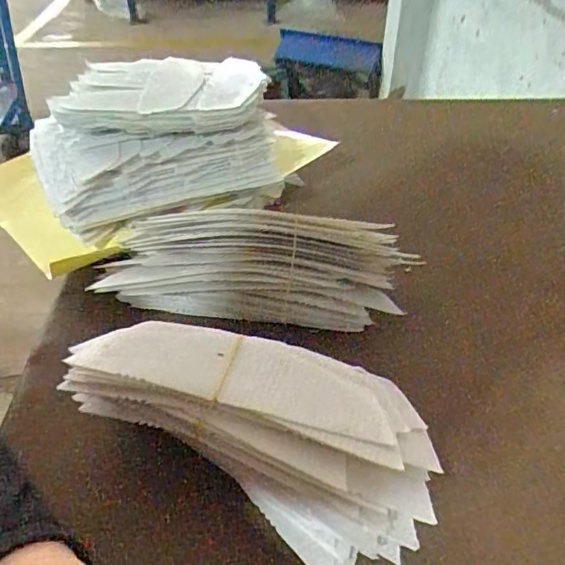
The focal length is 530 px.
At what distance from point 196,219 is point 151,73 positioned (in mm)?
195

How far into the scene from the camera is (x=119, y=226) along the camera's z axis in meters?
0.452

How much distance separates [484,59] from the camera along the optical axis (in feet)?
4.038

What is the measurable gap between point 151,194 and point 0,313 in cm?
121.8

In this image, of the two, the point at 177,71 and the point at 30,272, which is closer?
the point at 177,71

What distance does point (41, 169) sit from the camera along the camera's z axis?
471 mm

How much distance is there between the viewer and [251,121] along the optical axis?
468 mm

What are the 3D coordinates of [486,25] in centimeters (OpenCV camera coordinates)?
(45.8, -57.8, 119.7)

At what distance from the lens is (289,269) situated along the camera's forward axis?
1.322 feet

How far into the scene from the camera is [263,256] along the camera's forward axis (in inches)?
15.90

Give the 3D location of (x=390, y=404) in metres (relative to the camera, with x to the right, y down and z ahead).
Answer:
(0.061, 0.069, 0.300)

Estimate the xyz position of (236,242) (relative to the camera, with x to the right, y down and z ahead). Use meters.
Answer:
(-0.035, -0.031, 0.410)

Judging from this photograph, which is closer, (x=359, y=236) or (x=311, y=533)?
(x=311, y=533)

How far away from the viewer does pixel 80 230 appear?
44.2cm

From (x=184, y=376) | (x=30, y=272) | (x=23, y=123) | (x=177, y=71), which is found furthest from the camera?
(x=23, y=123)

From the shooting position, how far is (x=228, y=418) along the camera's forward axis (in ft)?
0.938

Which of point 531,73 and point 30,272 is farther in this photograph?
point 30,272

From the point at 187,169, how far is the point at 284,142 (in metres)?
0.095

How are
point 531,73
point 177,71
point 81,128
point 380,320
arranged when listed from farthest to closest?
point 531,73 → point 177,71 → point 81,128 → point 380,320

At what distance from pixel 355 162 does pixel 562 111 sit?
31.2cm

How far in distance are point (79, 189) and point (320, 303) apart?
0.710 ft

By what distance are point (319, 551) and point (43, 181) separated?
370 mm

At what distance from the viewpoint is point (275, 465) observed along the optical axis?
0.909 feet
